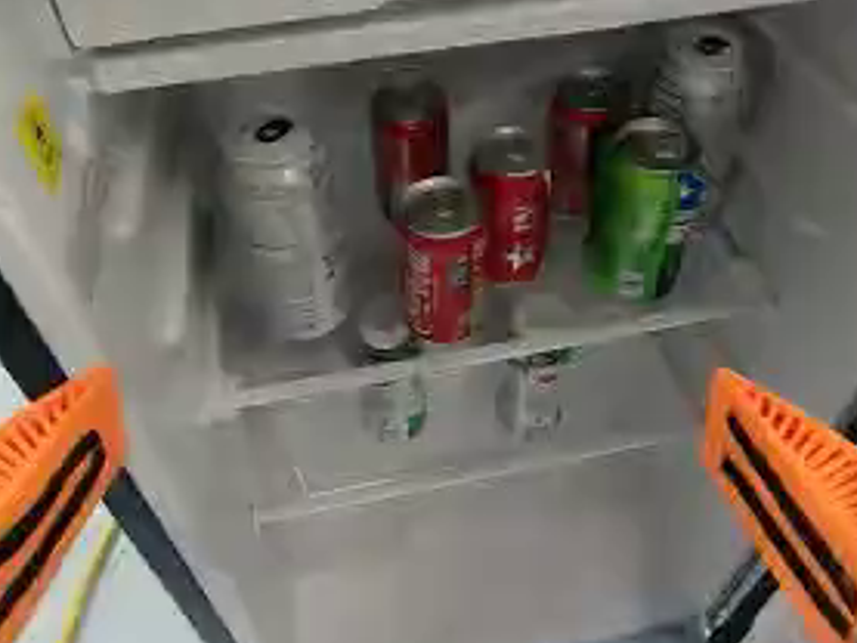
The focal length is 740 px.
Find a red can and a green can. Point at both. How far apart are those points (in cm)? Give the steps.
Red can: pixel (440, 224), depth ≈ 44.1 cm
Green can: pixel (648, 196), depth ≈ 44.5 cm
Difference in the image plane ≈ 12.6 cm
Depth difference = 44.5 − 44.1 = 0.4 cm
Distance = √(difference in the image plane² + depth difference²) = √(12.6² + 0.4²) = 12.6 cm
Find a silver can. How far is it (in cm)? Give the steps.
Position in the image: (283, 227)
Edges: (234, 235), (332, 217)
Size in pixels = √((332 − 234)² + (235 − 217)²) = 100 px
Actual size ≈ 5.8 cm
Distance = focal length × actual size ÷ size in pixels = 740 × 5.8 ÷ 100 = 42.9 cm
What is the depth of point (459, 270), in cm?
45.0
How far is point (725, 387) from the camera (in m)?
0.174
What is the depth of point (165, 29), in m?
0.294
